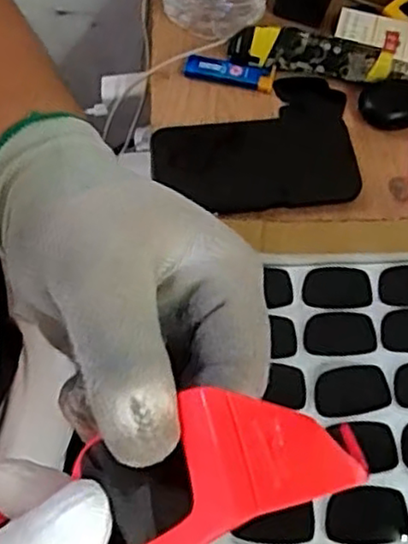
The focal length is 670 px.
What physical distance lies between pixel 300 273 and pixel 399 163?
143 mm

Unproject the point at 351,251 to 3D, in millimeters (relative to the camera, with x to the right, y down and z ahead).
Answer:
(105, -16, 483)

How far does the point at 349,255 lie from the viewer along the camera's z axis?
1.621 feet

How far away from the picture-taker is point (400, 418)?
1.501 feet

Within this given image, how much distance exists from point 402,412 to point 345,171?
0.190 m

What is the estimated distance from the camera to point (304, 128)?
0.565 metres

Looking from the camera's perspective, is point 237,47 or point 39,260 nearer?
point 39,260

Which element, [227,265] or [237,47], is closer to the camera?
[227,265]

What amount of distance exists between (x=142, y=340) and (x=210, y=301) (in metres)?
0.029

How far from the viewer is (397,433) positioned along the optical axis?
1.488 ft

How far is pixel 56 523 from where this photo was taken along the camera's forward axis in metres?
0.212

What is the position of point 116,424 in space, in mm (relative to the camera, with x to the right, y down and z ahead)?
(-24, 41, 197)

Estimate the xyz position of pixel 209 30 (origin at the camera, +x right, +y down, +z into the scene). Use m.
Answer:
(0.006, -0.228, 0.602)

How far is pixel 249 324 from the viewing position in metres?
0.221

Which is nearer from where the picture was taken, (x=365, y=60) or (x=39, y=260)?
(x=39, y=260)

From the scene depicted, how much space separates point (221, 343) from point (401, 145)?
40.3 cm

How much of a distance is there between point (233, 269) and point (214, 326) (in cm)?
2.0

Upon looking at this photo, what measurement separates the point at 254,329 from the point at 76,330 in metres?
0.056

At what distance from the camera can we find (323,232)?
466mm

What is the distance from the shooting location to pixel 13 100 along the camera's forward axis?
28.9cm

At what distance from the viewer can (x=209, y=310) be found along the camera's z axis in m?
0.223
